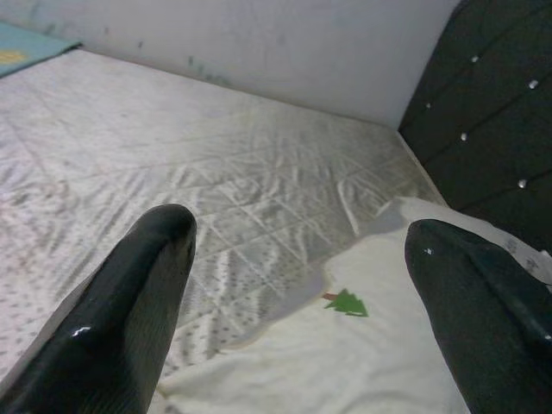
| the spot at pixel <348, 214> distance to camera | 82 centimeters |
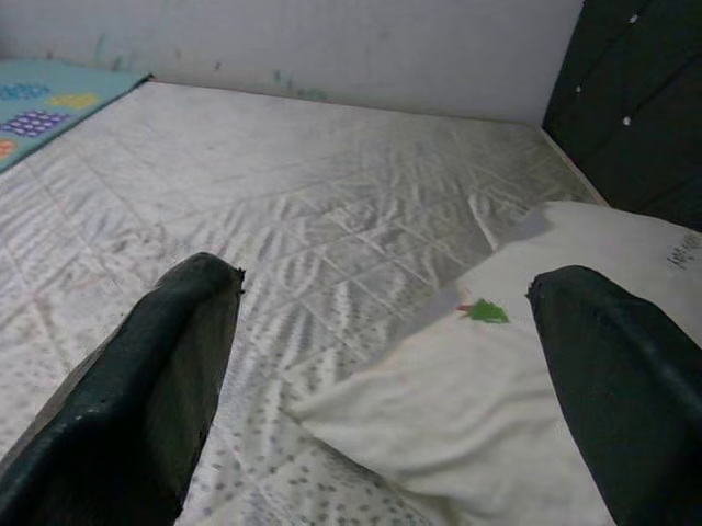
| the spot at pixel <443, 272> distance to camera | 75 centimeters |
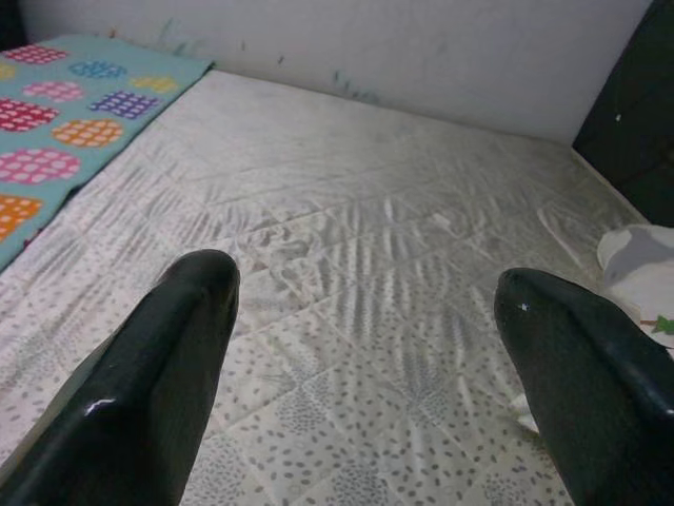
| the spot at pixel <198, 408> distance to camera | 8 centimeters |
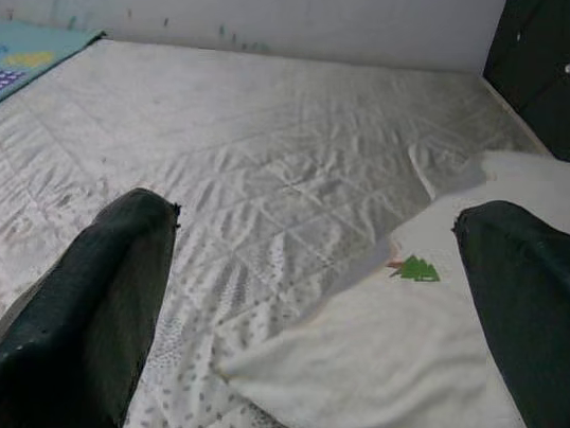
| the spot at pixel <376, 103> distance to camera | 111 centimeters |
